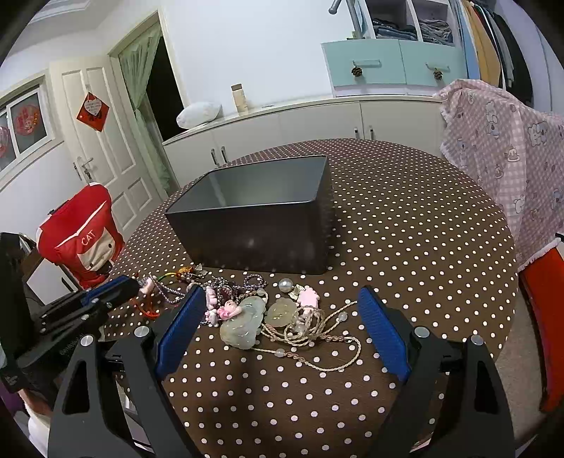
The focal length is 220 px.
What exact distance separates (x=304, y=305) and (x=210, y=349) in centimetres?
7.7

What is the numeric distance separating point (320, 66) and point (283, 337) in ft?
4.66

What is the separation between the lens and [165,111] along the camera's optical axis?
1.84 m

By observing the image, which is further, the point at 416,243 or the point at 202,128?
the point at 202,128

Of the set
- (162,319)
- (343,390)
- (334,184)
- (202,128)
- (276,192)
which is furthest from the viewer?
(202,128)

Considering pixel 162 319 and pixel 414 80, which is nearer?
pixel 162 319

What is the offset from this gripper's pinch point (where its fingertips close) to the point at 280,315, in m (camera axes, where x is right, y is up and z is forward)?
(-0.001, -0.022, 0.013)

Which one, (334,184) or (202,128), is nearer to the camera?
(334,184)

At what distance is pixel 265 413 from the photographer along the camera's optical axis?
95 mm

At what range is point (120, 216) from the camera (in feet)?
5.05

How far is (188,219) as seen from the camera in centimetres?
17.4

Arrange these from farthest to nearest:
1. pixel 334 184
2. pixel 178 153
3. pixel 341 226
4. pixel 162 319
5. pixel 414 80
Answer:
pixel 178 153, pixel 414 80, pixel 334 184, pixel 341 226, pixel 162 319

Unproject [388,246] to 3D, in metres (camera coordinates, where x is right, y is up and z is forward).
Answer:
(0.095, -0.015, 0.177)

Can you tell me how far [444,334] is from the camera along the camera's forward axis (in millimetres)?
101

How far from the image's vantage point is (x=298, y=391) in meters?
0.10

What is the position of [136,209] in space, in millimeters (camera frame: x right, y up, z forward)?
(-1374, 198, 1739)

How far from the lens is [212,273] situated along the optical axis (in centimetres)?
20.2

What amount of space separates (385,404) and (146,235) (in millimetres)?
368

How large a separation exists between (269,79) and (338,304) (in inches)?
57.17

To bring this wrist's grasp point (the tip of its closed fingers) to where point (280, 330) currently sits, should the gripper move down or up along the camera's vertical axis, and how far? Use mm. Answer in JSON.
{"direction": "down", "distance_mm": 31}

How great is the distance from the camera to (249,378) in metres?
0.12

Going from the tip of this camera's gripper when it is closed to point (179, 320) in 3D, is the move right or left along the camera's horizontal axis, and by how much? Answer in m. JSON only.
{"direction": "left", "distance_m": 0.043}

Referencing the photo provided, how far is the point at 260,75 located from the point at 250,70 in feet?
0.26

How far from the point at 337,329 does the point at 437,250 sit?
0.12 m

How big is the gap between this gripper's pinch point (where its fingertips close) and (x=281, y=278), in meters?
0.05

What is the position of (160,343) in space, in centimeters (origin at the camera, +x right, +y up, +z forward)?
(-4.4, -4.1, 6.3)

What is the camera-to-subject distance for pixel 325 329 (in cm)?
13.5
